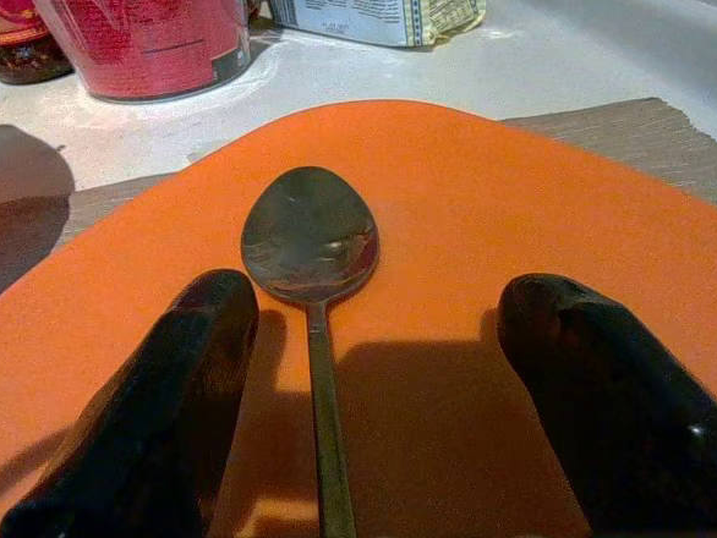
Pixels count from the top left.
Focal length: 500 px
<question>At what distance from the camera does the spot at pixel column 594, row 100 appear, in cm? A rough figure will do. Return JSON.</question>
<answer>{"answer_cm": 23}</answer>
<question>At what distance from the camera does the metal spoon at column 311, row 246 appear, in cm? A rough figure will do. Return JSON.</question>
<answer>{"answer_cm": 13}</answer>
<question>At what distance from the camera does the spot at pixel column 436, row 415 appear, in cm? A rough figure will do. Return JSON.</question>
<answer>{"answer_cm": 10}</answer>
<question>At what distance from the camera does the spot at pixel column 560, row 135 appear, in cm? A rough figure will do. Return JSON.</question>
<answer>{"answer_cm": 21}</answer>
